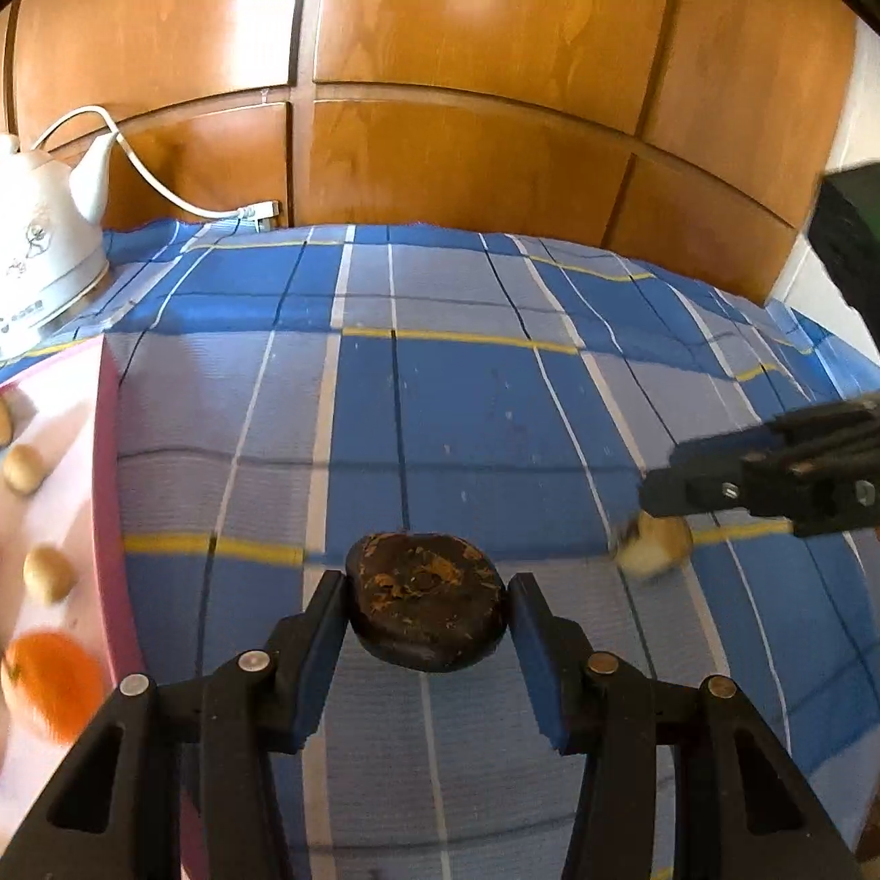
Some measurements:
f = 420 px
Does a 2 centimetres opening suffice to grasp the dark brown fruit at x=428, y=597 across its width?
no
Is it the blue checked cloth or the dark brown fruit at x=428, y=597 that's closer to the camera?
the dark brown fruit
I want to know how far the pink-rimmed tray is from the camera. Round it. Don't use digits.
fourteen centimetres
